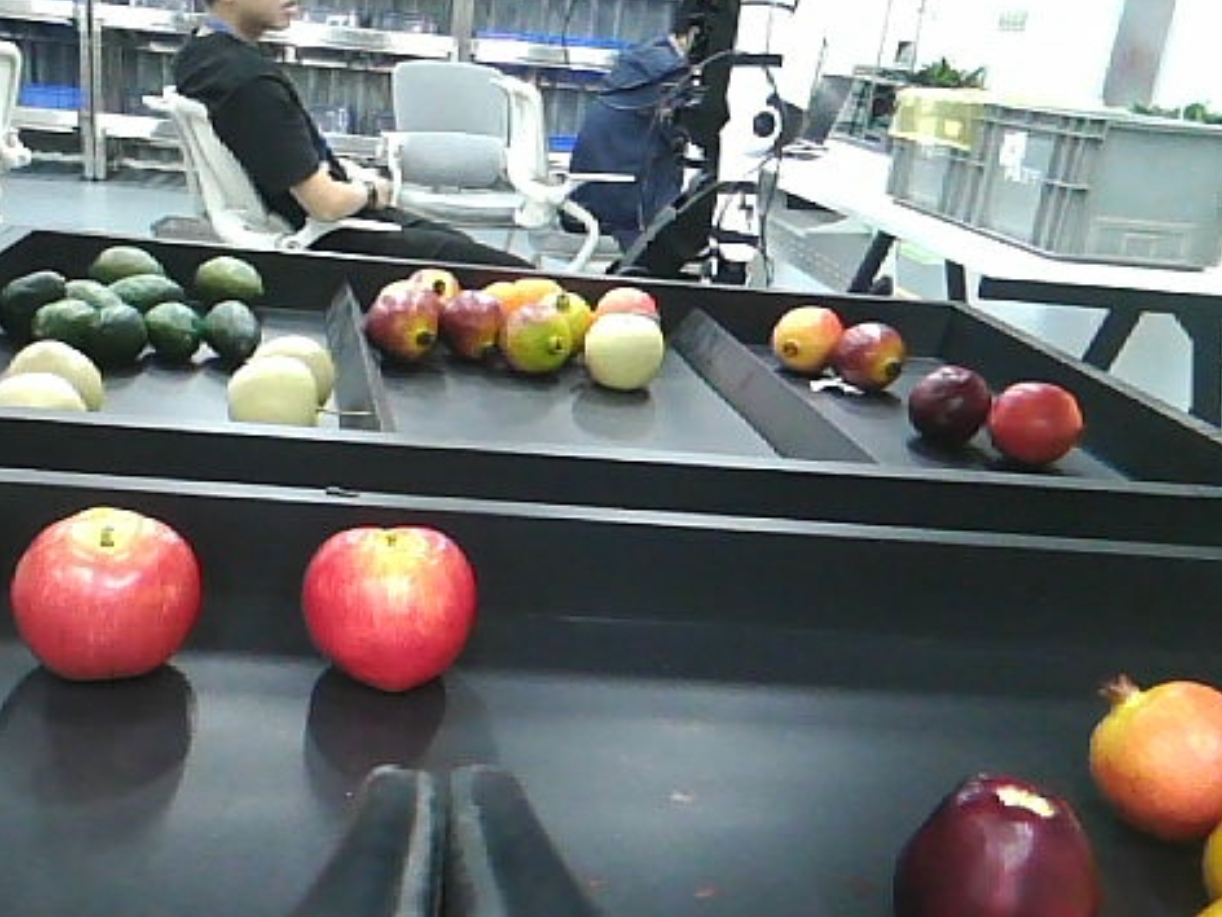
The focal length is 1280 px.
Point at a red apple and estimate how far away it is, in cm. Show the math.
Position in the image: (389, 599)
Edges: (304, 608), (475, 608)
Span in pixels = 475 - 304 = 171 px
True span ~ 9.7 cm
Distance = focal length * true span / span in pixels = 1280 * 9.7 / 171 = 72.6 cm
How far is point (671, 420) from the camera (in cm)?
130.1
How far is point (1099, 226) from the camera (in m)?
2.02
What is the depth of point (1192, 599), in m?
0.86
